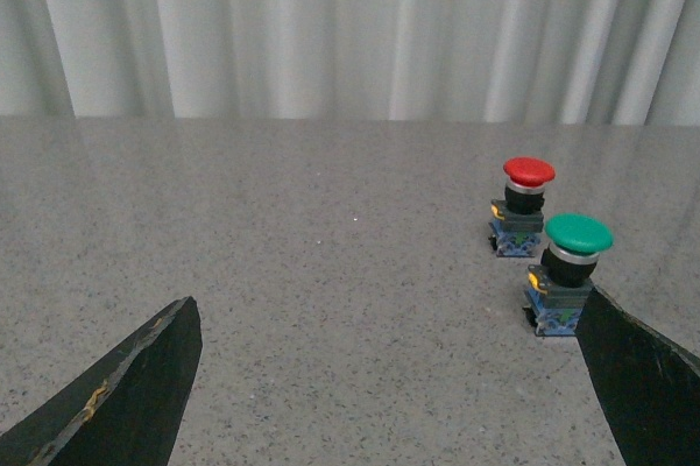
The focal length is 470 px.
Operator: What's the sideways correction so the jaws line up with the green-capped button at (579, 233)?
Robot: 13.3 cm to the right, more or less.
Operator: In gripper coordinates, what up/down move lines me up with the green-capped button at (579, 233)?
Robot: You'd move 7.9 cm down.
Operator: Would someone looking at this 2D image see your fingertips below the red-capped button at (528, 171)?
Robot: Yes.
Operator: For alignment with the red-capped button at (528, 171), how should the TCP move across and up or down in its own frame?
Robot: Move the gripper 13.4 cm to the right and 8.0 cm down.
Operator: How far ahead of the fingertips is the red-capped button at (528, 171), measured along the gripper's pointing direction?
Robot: About 24.1 cm along the axis.
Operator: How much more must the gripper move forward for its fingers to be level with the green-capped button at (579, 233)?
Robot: Roughly 15.2 cm.
